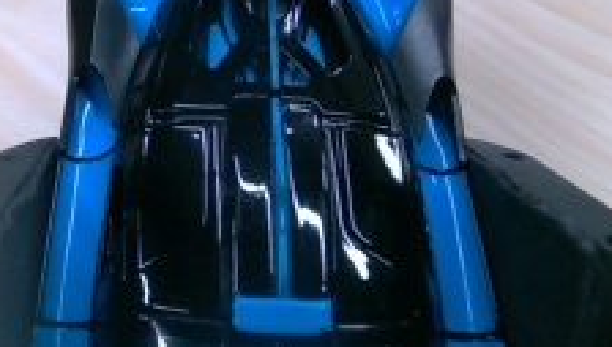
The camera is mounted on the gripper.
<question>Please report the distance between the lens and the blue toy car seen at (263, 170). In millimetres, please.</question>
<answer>approximately 75 mm</answer>
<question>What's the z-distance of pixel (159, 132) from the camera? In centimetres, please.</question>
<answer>approximately 7.7 cm</answer>
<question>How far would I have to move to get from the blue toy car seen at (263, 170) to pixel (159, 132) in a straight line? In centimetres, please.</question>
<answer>approximately 1.5 cm</answer>
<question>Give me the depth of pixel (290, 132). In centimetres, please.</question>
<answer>approximately 7.7 cm</answer>
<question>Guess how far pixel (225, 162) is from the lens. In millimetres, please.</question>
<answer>approximately 76 mm</answer>
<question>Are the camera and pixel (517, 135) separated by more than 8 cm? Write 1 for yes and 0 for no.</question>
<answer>1</answer>
